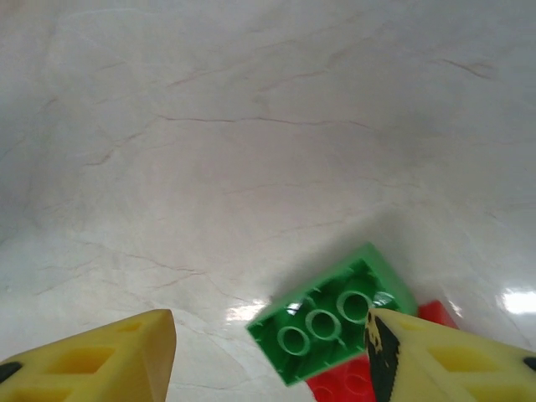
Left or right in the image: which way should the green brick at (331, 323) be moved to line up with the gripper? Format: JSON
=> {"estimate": "left"}
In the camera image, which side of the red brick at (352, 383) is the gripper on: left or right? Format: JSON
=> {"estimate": "left"}
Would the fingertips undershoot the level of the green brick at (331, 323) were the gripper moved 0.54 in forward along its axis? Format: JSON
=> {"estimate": true}
